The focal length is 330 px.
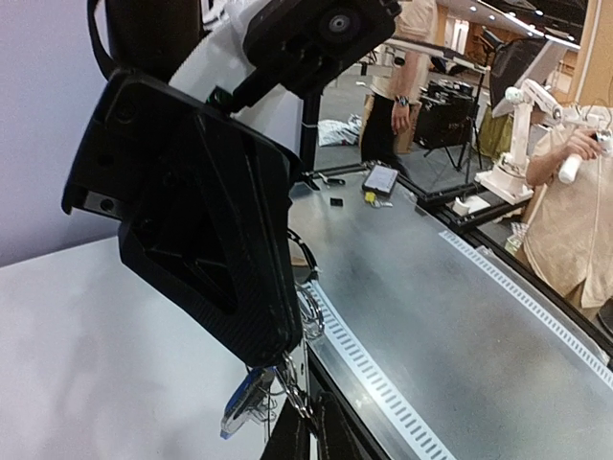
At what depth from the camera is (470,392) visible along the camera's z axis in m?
0.391

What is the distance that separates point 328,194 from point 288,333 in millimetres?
740

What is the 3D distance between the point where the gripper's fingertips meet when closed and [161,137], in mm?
99

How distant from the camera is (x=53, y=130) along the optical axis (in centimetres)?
48.4

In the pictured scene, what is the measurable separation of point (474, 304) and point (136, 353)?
1.860 feet

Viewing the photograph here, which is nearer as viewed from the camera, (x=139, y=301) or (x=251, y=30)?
(x=251, y=30)

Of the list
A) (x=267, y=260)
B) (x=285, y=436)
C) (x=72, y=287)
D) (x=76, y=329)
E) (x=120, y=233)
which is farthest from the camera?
(x=72, y=287)

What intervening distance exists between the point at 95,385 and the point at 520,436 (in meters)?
0.591

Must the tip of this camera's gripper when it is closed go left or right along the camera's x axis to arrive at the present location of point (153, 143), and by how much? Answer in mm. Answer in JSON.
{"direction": "left", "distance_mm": 52}

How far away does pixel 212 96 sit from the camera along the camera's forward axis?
4.84 inches

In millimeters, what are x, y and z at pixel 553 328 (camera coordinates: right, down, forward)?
(479, 182, 479)

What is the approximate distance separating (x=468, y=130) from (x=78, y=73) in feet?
12.337

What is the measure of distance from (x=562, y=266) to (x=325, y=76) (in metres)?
0.848

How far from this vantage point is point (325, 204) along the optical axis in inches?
30.10

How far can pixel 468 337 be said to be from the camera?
18.59 inches

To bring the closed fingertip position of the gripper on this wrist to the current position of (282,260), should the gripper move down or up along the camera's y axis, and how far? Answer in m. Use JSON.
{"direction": "up", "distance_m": 0.046}

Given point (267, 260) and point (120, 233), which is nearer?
point (267, 260)

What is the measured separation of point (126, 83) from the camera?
0.085m

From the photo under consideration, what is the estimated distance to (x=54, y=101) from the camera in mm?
457

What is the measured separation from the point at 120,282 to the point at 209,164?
528 millimetres

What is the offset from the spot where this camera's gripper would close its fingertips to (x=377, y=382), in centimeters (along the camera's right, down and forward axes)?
(10.3, 15.1, 31.7)

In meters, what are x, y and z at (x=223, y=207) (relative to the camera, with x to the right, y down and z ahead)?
(-0.021, -0.007, 0.089)

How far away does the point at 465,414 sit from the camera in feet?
1.190

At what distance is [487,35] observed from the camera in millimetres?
2337

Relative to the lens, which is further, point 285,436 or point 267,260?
point 267,260

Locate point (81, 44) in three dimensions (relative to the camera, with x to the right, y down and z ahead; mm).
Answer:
(-391, -335, 431)

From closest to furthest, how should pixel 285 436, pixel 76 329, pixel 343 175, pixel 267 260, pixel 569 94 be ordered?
pixel 285 436 < pixel 267 260 < pixel 76 329 < pixel 343 175 < pixel 569 94
